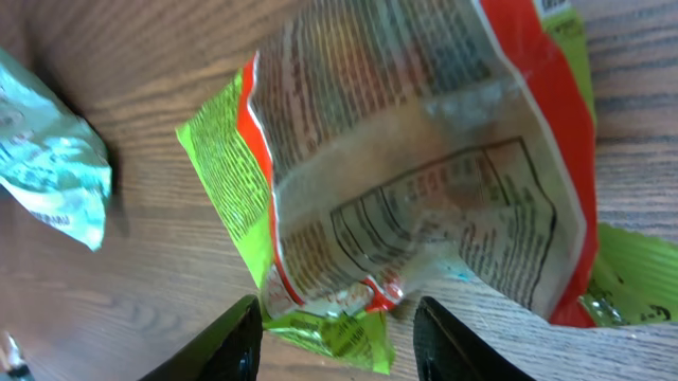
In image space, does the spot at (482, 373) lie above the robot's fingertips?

no

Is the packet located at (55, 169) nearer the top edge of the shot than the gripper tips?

yes

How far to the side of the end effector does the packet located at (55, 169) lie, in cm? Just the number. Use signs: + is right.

-16.9

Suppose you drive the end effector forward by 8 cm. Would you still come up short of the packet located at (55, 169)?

yes

